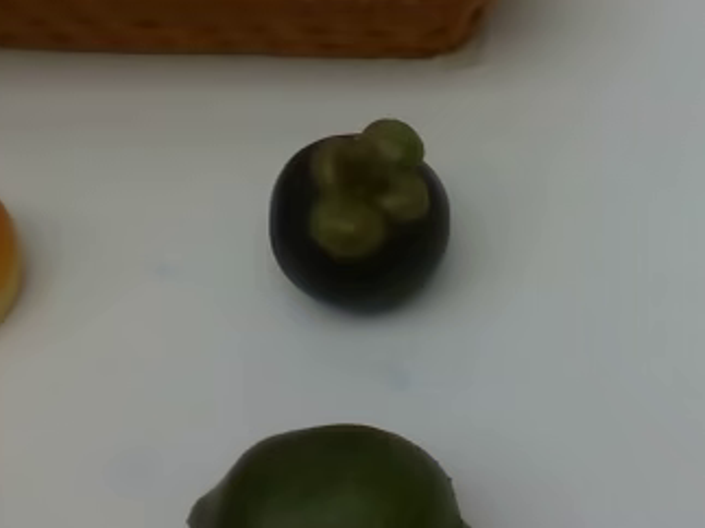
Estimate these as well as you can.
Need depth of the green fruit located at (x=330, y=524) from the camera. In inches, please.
It's 14.5 inches away.
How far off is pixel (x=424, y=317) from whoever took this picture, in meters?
I'd say 0.469 meters.
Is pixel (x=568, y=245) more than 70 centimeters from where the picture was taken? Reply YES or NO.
NO.
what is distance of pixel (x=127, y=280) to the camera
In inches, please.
I'd say 19.5 inches.
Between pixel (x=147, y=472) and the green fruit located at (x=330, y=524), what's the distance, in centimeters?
Estimated: 9.7 centimeters.
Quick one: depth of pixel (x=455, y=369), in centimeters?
45.3 centimeters from the camera.
